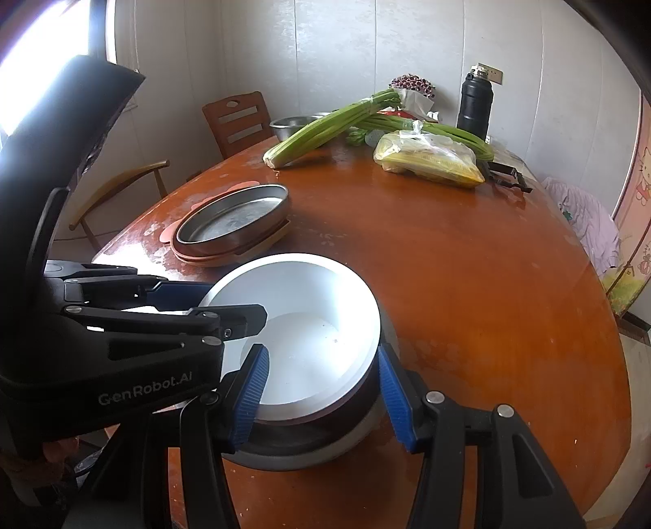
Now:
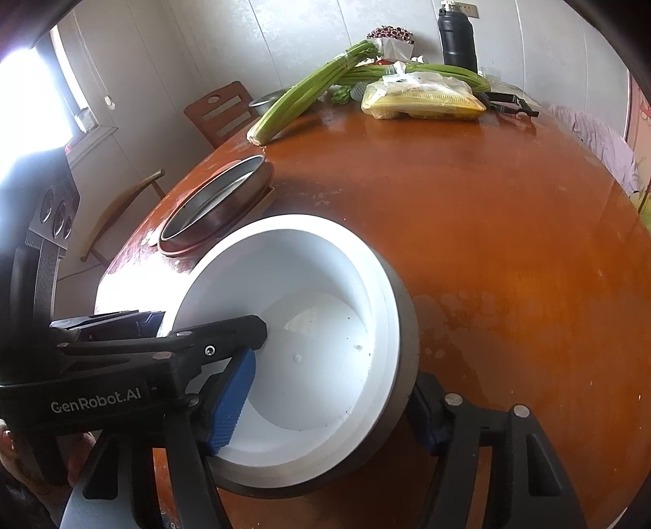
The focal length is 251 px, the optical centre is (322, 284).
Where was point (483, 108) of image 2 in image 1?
[482, 180]
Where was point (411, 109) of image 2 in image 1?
[418, 169]
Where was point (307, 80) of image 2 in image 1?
[331, 117]
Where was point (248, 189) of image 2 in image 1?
[271, 219]
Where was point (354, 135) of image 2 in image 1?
[362, 181]
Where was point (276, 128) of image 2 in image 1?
[292, 156]
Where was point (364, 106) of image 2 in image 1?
[377, 156]
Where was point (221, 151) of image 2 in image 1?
[233, 162]
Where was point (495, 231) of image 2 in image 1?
[467, 295]
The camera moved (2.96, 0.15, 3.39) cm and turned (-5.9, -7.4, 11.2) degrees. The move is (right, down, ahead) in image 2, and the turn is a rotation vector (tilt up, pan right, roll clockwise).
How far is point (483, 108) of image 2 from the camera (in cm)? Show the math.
Same point in image 1: (482, 180)
Lens distortion: too large to triangulate
Depth ~ 26.2 cm
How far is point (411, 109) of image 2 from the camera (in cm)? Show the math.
Same point in image 1: (418, 169)
Lens distortion: too large to triangulate
Depth ~ 30.9 cm
